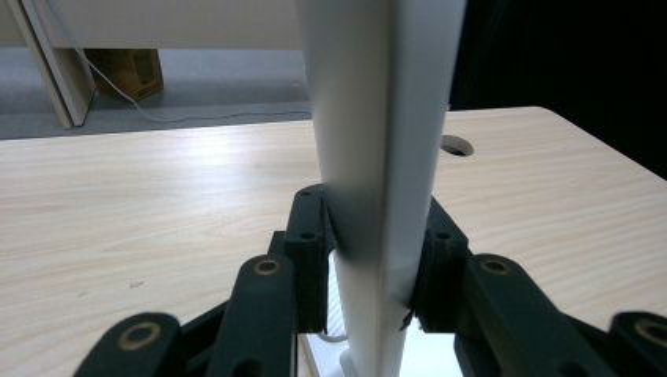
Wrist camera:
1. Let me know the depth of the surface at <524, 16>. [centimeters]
125.0 centimeters
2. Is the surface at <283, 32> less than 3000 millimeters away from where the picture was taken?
Yep
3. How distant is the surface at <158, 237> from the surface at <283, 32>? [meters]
1.423 meters
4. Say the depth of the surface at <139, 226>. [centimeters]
28.0 centimeters
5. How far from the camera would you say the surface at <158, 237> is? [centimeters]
27.3 centimeters
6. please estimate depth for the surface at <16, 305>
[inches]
8.6 inches
